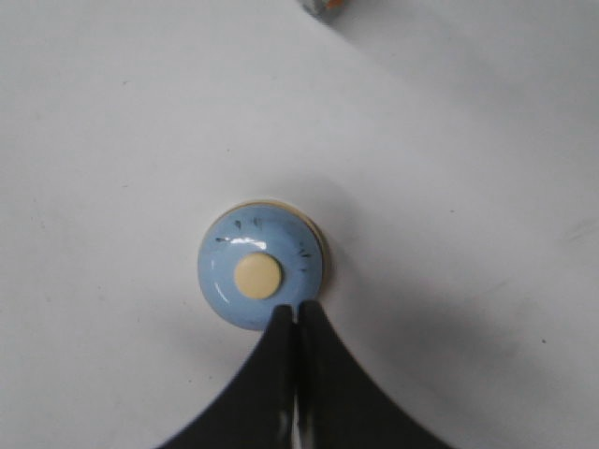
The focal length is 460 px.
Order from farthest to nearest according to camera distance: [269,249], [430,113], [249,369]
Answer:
1. [430,113]
2. [269,249]
3. [249,369]

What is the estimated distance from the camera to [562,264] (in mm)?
236

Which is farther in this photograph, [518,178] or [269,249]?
[518,178]

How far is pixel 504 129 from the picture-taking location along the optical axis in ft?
0.766

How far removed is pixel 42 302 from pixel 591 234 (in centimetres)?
28.2

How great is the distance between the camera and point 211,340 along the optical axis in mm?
238

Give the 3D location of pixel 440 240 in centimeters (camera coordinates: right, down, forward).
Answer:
(7.3, 1.4, 23.6)

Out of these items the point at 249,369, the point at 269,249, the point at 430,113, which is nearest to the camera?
the point at 249,369

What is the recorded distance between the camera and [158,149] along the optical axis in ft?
0.772

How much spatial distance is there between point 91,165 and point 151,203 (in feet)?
0.117

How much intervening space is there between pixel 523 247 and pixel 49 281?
0.242m

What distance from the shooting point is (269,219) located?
0.673 ft

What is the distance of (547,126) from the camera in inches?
9.20

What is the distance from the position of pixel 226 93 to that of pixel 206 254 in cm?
8.5

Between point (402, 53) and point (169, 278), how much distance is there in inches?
6.46

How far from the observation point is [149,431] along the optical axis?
0.240 m

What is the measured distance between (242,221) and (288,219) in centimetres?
2.1

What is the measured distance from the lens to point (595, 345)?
0.782 feet

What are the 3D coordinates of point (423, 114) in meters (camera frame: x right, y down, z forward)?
(0.064, -0.050, 0.233)

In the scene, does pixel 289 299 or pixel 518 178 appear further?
pixel 518 178

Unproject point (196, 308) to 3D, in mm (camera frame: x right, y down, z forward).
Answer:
(-52, 49, 238)

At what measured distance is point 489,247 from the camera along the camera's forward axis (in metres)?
0.236

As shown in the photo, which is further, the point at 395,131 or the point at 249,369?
the point at 395,131
